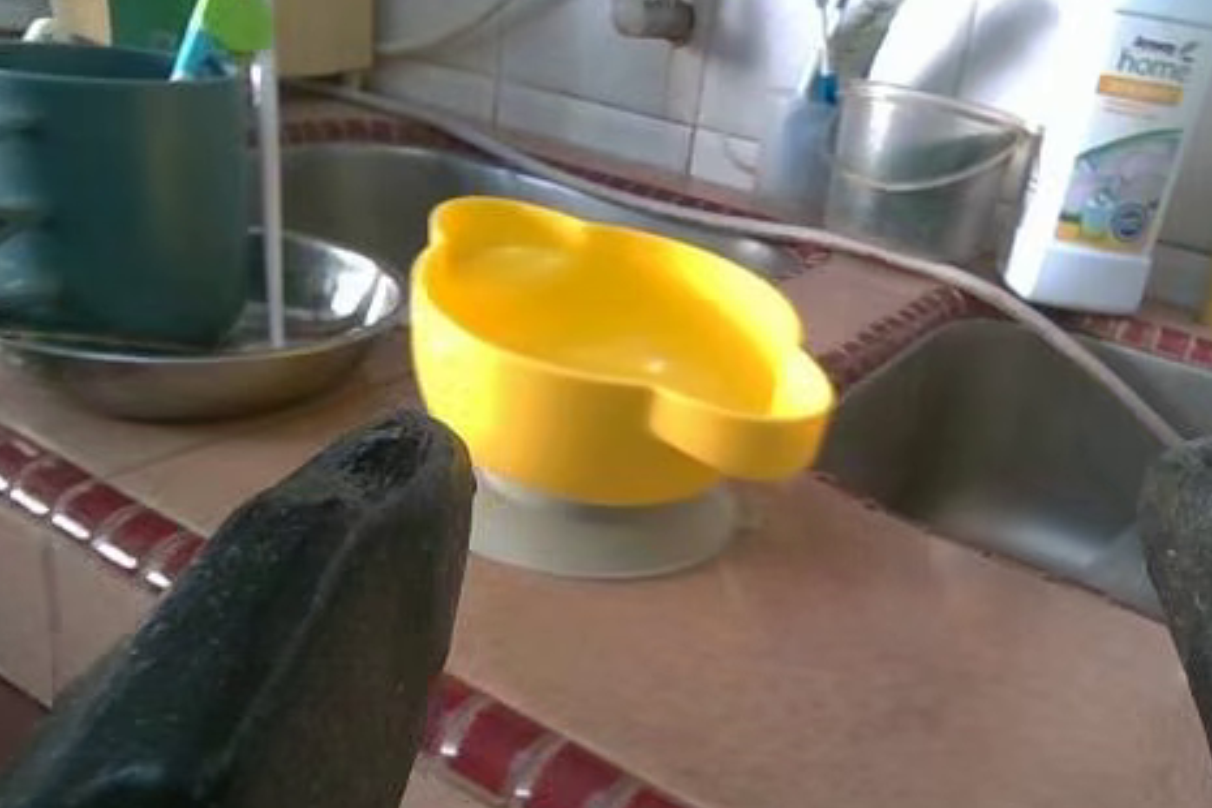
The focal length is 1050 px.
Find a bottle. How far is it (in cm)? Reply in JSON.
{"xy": [1116, 144], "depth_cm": 56.3}
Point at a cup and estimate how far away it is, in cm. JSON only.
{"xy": [89, 170], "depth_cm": 30.3}
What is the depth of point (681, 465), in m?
0.262
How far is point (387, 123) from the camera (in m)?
0.806
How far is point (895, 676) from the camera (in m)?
0.259
